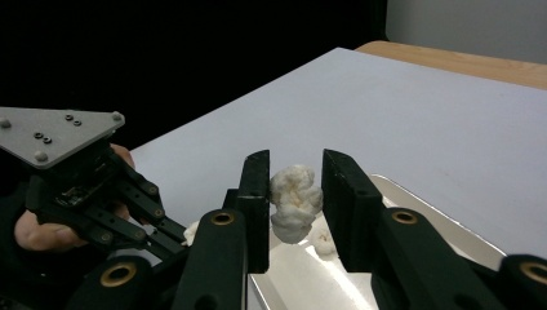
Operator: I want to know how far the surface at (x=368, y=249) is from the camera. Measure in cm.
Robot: 7.4 centimeters
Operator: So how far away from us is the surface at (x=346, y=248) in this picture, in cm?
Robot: 7.8 centimeters
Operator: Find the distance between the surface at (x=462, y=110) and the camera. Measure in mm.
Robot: 328 millimeters
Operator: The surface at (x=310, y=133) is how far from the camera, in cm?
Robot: 38.4 centimeters
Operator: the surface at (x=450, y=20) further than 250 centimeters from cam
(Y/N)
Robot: N
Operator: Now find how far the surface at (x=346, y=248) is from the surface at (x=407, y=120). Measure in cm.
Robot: 30.9 centimeters
